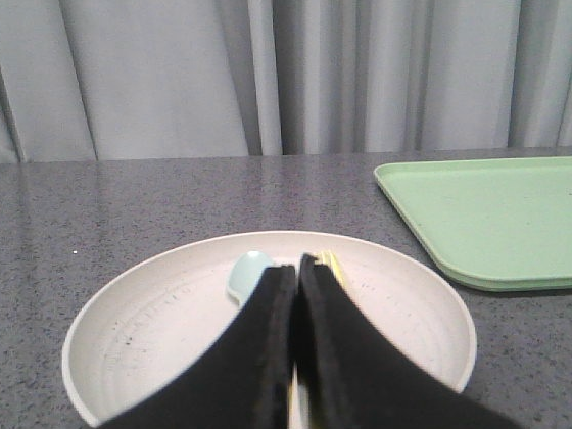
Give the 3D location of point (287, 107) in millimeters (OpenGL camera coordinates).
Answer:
(2, 139, -645)

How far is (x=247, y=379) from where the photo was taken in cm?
7.0

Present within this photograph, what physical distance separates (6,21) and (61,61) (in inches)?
2.70

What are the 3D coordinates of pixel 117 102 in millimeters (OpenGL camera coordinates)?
(-207, 138, -616)

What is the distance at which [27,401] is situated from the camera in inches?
9.69

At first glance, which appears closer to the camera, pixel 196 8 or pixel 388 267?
pixel 388 267

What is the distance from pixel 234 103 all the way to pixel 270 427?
58.7 centimetres

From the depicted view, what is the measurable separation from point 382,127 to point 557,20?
0.247 meters

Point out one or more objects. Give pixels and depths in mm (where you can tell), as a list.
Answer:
- cream-white plate (142, 316): 296 mm
- yellow fork (330, 263)
- pale blue-green spoon (245, 271): 329 mm

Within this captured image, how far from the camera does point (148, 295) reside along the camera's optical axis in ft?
1.011

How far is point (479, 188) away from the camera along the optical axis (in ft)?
1.640

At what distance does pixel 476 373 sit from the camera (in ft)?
0.833

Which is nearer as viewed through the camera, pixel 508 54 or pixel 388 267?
pixel 388 267

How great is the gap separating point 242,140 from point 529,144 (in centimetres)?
38.9

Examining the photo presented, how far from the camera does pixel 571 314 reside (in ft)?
0.976

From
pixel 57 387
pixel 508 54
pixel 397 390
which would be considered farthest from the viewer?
pixel 508 54

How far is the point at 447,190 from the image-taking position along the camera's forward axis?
19.56 inches

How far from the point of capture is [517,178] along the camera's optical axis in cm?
52.3
